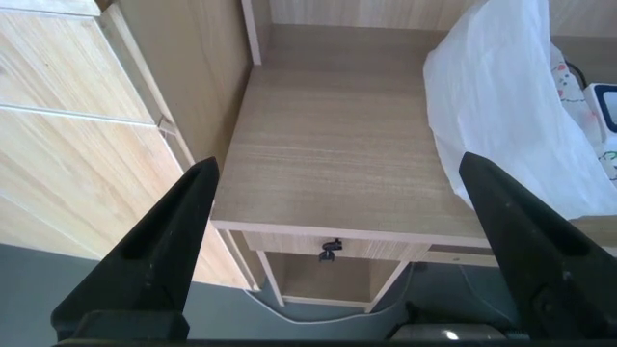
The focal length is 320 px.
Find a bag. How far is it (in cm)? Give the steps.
Position in the image: (501, 106)
Edges: (437, 149), (561, 103)
Size in the image = √((561 - 437)² + (149 - 103)²) = 132 px
Actual size ≈ 15.6 cm
Depth = focal length × actual size / size in the image = 320 × 15.6 / 132 = 37.8 cm
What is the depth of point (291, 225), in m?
0.400
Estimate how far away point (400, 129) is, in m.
0.498
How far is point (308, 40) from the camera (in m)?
0.626
